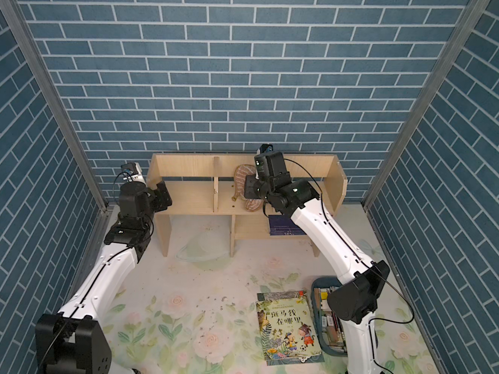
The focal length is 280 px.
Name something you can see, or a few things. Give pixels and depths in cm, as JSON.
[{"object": "illustrated children's picture book", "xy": [290, 337], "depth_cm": 85.0}]
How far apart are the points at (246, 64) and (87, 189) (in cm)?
78.6
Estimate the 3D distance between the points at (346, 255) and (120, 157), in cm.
89.5
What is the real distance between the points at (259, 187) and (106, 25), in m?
0.61
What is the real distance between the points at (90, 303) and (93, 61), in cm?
74.1
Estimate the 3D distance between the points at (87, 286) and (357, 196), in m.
1.16
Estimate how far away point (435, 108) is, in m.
0.88
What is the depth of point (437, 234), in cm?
86.6
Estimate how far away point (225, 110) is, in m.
0.94
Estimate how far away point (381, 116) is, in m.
0.97
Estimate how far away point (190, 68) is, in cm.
83.9
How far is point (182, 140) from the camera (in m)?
1.03
